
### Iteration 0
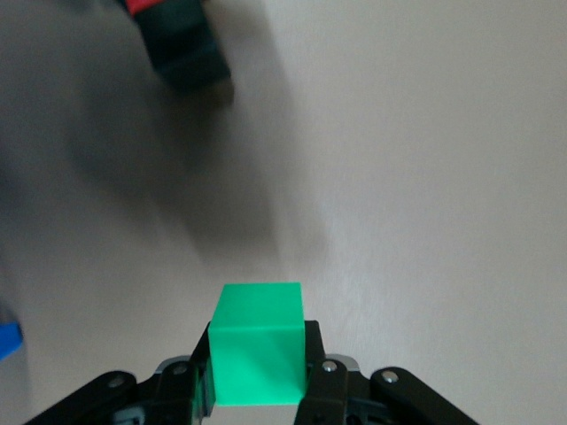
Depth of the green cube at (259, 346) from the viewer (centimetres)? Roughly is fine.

The depth is 13 cm.


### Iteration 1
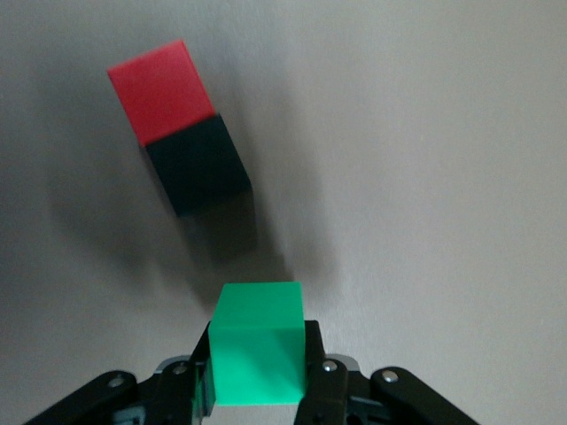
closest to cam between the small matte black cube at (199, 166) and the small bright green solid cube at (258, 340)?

The small bright green solid cube is closest.

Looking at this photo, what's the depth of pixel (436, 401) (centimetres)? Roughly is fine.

I'd say 10 cm.

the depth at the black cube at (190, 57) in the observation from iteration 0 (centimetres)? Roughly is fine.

Estimated at 17 cm.


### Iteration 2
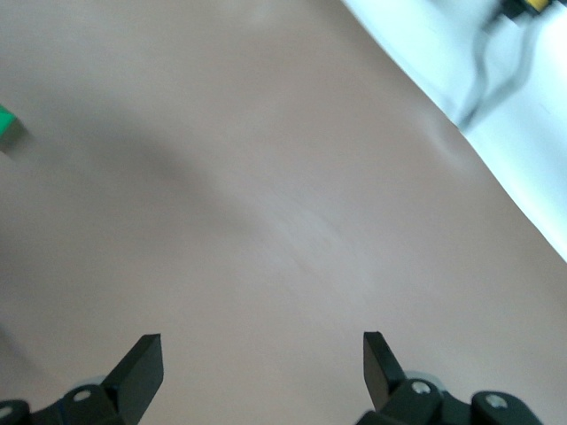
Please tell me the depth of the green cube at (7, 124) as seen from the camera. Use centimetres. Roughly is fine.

Maybe 38 cm.

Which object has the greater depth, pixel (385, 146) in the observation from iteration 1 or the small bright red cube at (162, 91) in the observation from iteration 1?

pixel (385, 146) in the observation from iteration 1

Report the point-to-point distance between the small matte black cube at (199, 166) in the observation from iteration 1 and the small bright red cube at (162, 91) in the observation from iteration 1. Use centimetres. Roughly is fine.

Close to 3 cm.

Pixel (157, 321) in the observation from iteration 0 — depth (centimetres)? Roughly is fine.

Around 23 cm.

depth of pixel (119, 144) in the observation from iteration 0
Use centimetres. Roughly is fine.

Somewhere near 22 cm.

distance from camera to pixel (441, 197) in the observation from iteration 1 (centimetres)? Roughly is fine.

Roughly 19 cm from the viewpoint.

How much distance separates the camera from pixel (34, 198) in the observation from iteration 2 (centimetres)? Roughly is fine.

Its depth is about 39 cm.

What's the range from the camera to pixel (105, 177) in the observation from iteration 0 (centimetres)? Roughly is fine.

Close to 22 cm.

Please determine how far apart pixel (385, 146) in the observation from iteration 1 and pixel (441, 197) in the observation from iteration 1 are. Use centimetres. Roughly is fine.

Looks like 4 cm.

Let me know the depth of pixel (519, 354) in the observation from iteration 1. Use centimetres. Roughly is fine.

I'd say 20 cm.

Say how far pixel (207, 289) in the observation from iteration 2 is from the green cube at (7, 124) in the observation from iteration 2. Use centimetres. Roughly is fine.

Just about 30 cm.

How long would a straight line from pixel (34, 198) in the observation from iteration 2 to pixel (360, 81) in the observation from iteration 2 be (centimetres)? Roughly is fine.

Looks like 42 cm.

